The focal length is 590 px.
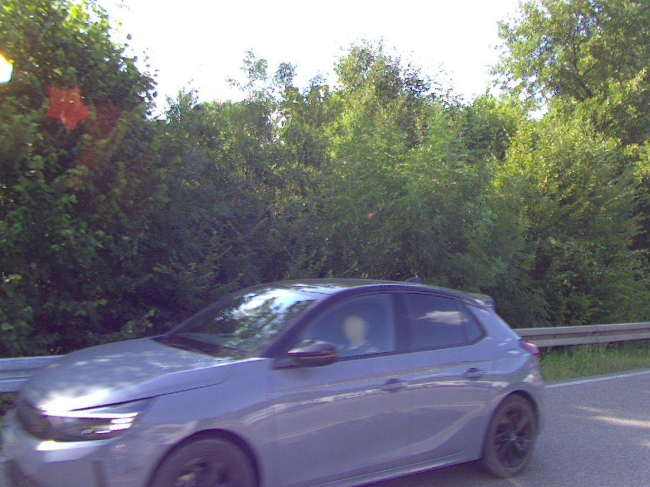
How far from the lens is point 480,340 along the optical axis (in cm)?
443

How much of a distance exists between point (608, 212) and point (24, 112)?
12.2 metres

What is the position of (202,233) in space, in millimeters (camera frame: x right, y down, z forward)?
(-1641, -120, 7776)

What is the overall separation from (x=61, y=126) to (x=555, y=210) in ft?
35.6

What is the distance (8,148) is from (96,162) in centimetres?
126

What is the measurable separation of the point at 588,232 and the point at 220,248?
30.0 ft

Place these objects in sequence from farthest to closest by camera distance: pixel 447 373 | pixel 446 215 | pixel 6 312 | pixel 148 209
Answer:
pixel 446 215 > pixel 148 209 > pixel 6 312 > pixel 447 373

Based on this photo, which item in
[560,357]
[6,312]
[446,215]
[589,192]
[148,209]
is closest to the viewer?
[560,357]

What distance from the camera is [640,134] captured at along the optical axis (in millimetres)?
20609

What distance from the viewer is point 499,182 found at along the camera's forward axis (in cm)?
1451

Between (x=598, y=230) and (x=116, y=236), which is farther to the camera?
(x=598, y=230)

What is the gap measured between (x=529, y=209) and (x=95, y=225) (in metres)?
10.3

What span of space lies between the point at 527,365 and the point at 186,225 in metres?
4.65

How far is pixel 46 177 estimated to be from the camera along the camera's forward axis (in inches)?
243

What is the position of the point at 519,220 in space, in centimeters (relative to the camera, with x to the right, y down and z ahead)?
(357, -40, 1131)

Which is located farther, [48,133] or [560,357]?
[48,133]

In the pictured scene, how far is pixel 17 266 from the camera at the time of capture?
6.16m

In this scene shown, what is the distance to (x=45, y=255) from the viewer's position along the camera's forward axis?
20.9 feet

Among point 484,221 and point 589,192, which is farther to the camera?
point 589,192

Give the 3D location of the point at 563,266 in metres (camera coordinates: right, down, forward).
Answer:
(4.80, 0.48, 12.38)

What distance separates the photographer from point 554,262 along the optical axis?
1294cm

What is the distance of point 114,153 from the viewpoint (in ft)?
22.6

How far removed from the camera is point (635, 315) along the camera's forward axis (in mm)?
14682
